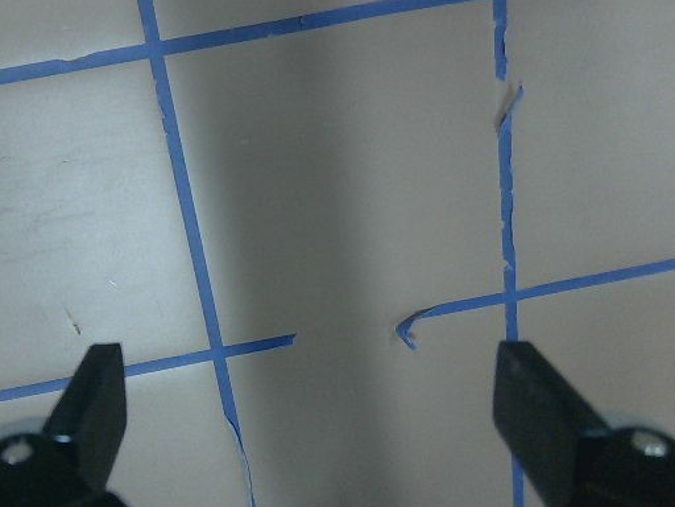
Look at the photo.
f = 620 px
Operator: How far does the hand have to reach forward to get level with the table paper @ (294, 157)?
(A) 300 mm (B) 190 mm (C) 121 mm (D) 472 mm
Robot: A
